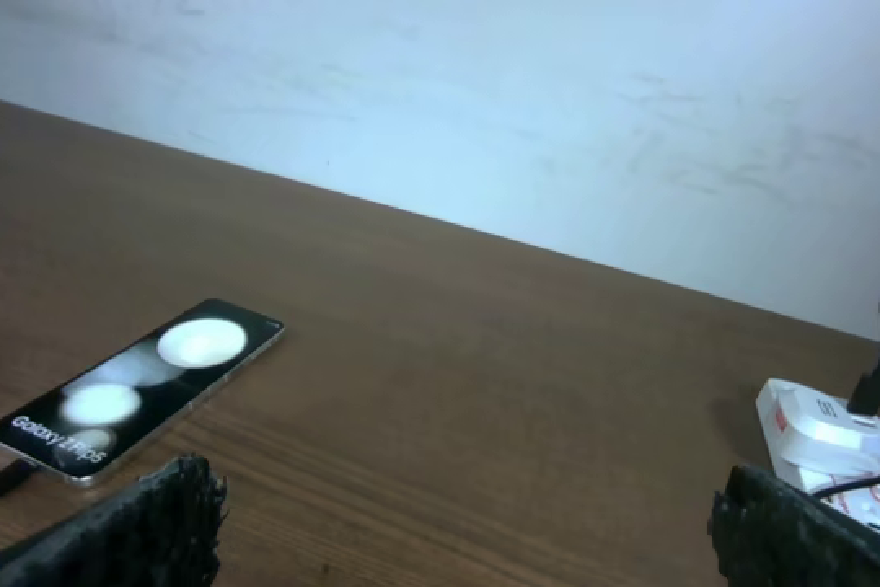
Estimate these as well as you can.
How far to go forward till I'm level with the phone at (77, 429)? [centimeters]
15.4 centimeters.
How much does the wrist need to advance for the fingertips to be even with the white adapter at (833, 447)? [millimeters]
184 millimeters.
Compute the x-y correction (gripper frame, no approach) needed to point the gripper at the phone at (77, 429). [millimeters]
Left: 216 millimeters and down: 115 millimeters.
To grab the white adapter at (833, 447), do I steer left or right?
Right.
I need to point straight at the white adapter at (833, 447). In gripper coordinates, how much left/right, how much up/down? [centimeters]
Right: 22.1 centimeters and down: 15.1 centimeters.
